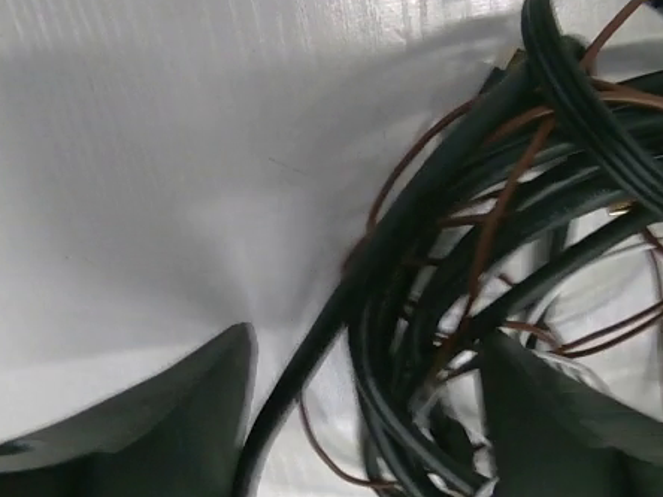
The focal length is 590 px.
- Point (x=536, y=103) or point (x=248, y=188), which one's closer?
- Point (x=536, y=103).
- How far is point (x=160, y=179) from where the picture was taken? Answer in cm.
- 13.0 cm.
- What is the distance between the camera and point (x=118, y=478)? Answer in cm.
- 7.4 cm.
- What's the z-distance of point (x=633, y=241) from the camera? Answer in cm.
- 14.5 cm.
- Say the depth of point (x=497, y=347). Answer in cm.
- 12.4 cm.
- Point (x=0, y=372) is how far from the camera? Answer in cm.
- 15.0 cm.
- Next, the distance between point (x=536, y=103) and point (x=248, y=188). Answer in cm.
- 6.4 cm.
